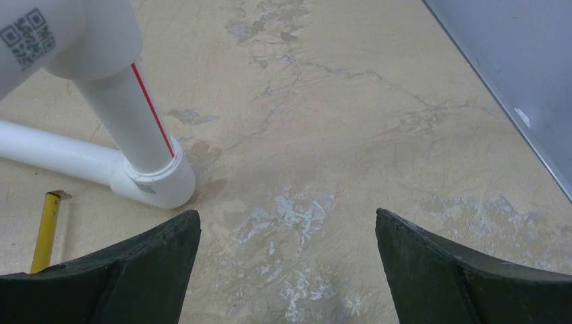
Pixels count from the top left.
quick check: the spot at pixel (19,46) or the spot at pixel (14,219) closer to cam? Answer in JSON.
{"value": "spot at pixel (19,46)"}
What's the camera depth reading for the spot at pixel (114,260) in mm? Answer in JSON.
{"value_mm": 79}
What is the distance between the spot at pixel (19,46) and the spot at pixel (316,100), measured point to point in mm? Answer in JSON.
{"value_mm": 221}
Please tell me whether the spot at pixel (316,100) or the spot at pixel (95,96) is farther from the camera. Answer in JSON.
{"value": "spot at pixel (316,100)"}
